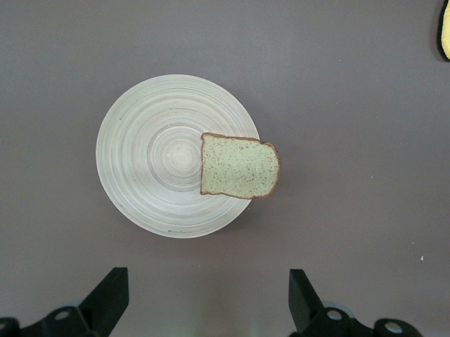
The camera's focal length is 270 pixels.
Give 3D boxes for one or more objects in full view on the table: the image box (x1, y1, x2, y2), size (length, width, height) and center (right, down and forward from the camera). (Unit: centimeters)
white round plate: [96, 74, 259, 238], [29.0, 27.5, 3.8], [-9.1, -1.8, 51.1] cm

